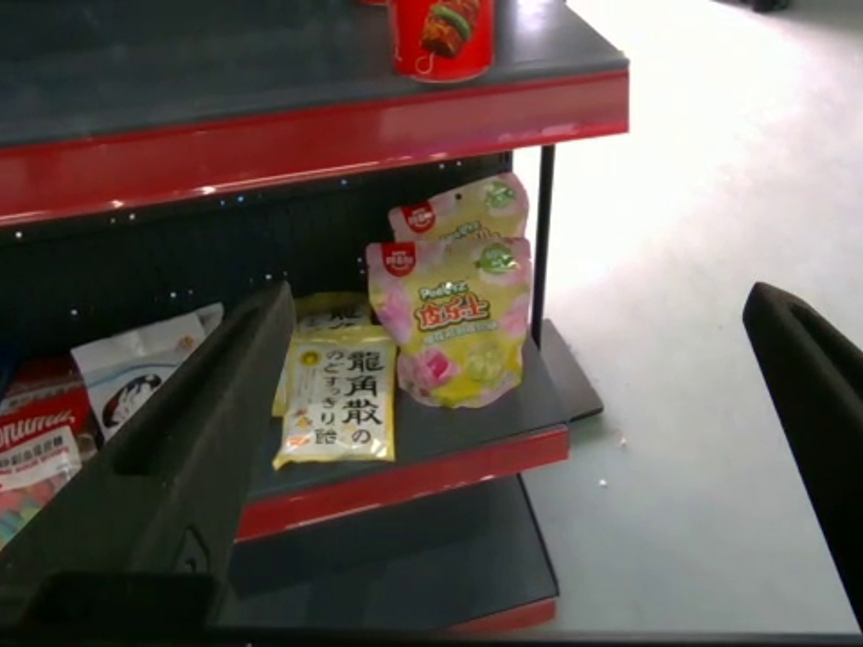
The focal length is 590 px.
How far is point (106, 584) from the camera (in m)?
0.06
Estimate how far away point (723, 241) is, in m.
1.85
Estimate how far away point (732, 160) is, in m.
2.11
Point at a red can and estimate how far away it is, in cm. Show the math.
Location: (443, 27)
Edge pixels: (394, 41), (493, 41)
Apparent size = 493 - 394 = 99 px
Physical size ≈ 6.0 cm
Depth = focal length · physical size / apparent size = 590 · 6.0 / 99 = 35.8 cm
